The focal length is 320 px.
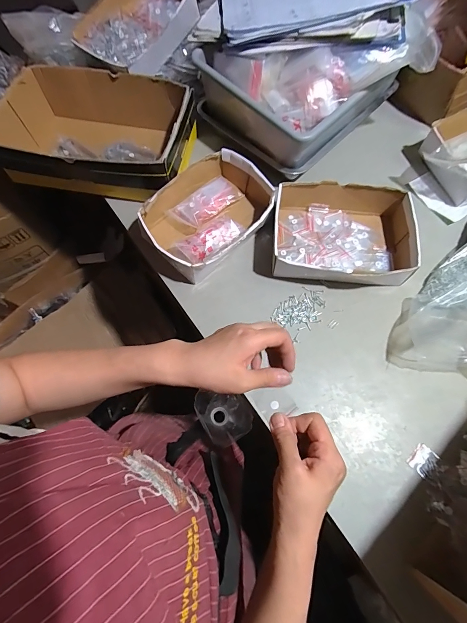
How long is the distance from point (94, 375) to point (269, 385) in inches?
7.95

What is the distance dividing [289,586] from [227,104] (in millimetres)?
773

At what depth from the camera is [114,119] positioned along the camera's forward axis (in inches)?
28.06

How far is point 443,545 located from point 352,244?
474 millimetres

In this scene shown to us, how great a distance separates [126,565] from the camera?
0.19 metres

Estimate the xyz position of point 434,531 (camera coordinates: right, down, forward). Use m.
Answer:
(0.273, 0.300, 0.430)

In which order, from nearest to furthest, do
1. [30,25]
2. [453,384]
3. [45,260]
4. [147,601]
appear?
[147,601] → [453,384] → [30,25] → [45,260]

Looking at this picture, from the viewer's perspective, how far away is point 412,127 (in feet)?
2.35

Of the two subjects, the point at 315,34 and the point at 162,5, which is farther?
the point at 162,5

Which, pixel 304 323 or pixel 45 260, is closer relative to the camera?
pixel 304 323

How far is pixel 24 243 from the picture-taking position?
0.88 meters

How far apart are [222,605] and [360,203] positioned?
2.095 feet

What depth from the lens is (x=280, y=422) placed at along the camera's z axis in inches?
13.83

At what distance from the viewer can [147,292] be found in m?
1.07

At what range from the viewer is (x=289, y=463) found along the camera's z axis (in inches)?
12.21

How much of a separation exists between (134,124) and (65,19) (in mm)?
223

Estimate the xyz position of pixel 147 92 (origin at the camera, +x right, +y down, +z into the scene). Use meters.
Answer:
(-0.176, -0.448, 0.647)

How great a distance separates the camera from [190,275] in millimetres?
538

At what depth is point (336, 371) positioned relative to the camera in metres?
0.52

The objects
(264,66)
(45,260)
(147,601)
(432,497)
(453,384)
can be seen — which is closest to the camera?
(147,601)

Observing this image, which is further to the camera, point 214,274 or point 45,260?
point 45,260

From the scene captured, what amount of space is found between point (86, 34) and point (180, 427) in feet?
2.65

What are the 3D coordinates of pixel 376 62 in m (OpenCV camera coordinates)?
(0.240, -0.416, 0.530)
